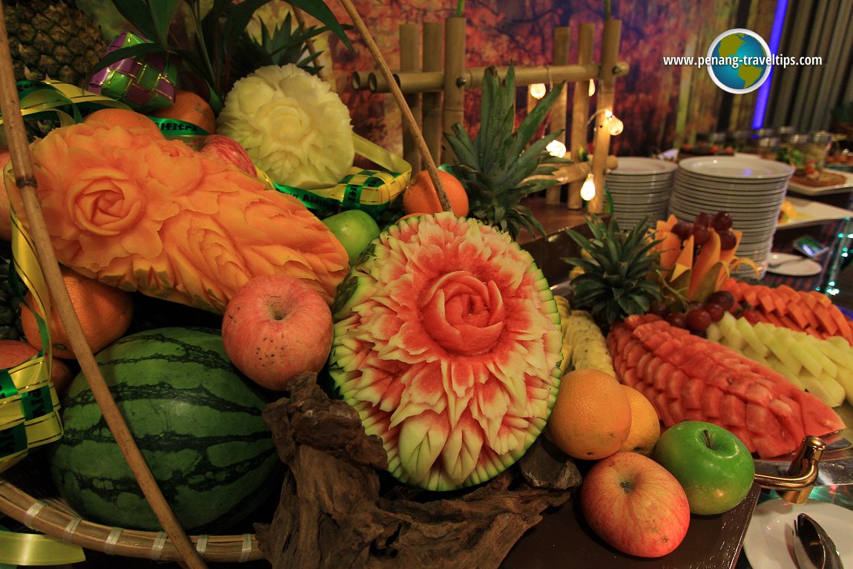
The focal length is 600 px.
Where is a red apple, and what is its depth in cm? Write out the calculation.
Location: (277, 329)
Endpoints: (222, 337), (331, 322)
Apparent size = √((331 − 222)² + (337 − 322)²) = 110 px
Real size ≈ 8.0 cm
Distance = focal length × real size ÷ apparent size = 600 × 8.0 ÷ 110 = 43.6 cm
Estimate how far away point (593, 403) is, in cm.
51.2
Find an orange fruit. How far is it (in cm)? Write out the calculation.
Location: (90, 311)
Endpoints: (21, 328), (132, 303)
Apparent size = √((132 − 21)² + (328 − 303)²) = 114 px
Real size ≈ 9.2 cm
Distance = focal length × real size ÷ apparent size = 600 × 9.2 ÷ 114 = 48.4 cm
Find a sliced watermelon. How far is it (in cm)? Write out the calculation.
Location: (447, 349)
Endpoints: (432, 216), (465, 484)
Apparent size = √((465 − 432)² + (484 − 216)²) = 270 px
Real size ≈ 21.3 cm
Distance = focal length × real size ÷ apparent size = 600 × 21.3 ÷ 270 = 47.3 cm
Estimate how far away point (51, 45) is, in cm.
57.9
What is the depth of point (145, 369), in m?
0.468
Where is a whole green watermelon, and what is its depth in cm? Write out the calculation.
Location: (169, 435)
Endpoints: (47, 449), (268, 428)
Apparent size = √((268 − 47)² + (449 − 428)²) = 222 px
Real size ≈ 17.0 cm
Distance = focal length × real size ÷ apparent size = 600 × 17.0 ÷ 222 = 45.9 cm
